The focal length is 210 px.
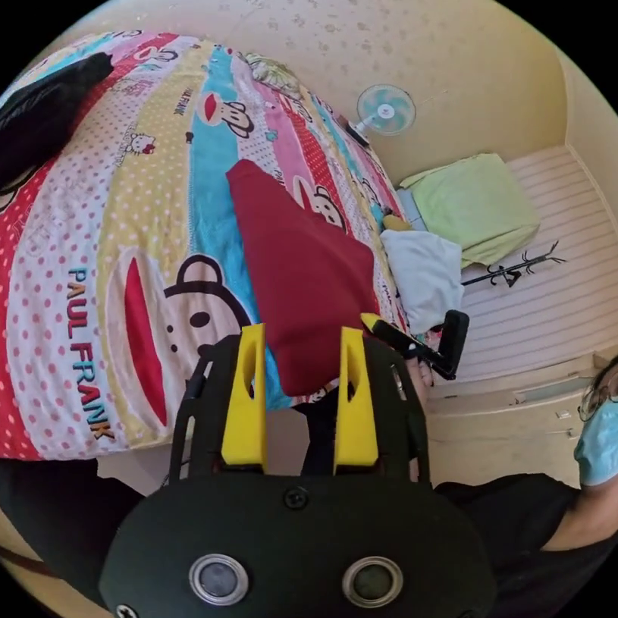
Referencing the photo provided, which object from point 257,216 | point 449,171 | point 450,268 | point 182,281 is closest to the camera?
point 182,281

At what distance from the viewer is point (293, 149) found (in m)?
0.475

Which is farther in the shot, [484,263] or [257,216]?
[484,263]

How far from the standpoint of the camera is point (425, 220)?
1.635 metres

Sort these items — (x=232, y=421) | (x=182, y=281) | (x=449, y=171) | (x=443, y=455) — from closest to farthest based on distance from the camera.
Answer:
(x=232, y=421), (x=182, y=281), (x=443, y=455), (x=449, y=171)

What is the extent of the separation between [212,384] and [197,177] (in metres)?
0.298

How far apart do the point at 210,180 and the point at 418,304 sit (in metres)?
0.562

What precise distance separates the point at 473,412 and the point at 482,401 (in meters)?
0.347

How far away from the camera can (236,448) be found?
0.058 metres

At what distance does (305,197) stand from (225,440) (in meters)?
0.462

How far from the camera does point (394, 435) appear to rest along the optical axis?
0.063m

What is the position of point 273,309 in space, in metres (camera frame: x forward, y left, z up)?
(0.247, 0.041, -0.001)

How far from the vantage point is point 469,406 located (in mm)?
1277

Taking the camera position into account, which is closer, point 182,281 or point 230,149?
point 182,281

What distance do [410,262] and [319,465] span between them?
54.8 centimetres

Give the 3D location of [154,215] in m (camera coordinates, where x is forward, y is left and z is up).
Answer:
(0.189, 0.169, 0.108)

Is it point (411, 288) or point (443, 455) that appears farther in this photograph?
point (443, 455)

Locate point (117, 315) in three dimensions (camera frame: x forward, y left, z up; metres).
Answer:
(0.140, 0.164, 0.000)

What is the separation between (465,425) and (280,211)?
1.466m

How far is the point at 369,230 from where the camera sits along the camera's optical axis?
595mm

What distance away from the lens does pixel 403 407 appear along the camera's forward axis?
73 mm

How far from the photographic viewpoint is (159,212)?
0.637 ft

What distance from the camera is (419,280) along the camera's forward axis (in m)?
0.553
